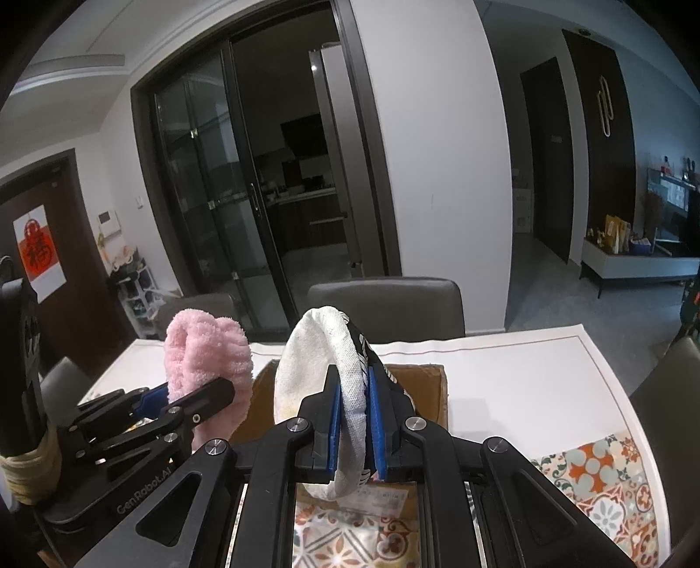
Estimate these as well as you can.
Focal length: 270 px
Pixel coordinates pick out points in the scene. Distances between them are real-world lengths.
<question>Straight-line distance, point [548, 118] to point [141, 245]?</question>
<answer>Approx. 3.86 metres</answer>
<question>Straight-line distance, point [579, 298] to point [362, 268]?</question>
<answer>Approx. 1.75 metres</answer>
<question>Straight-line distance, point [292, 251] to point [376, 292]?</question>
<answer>Approx. 3.06 metres</answer>
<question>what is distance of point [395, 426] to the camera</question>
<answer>Approx. 0.08 metres</answer>
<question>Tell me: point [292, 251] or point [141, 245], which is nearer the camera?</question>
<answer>Point [141, 245]</answer>
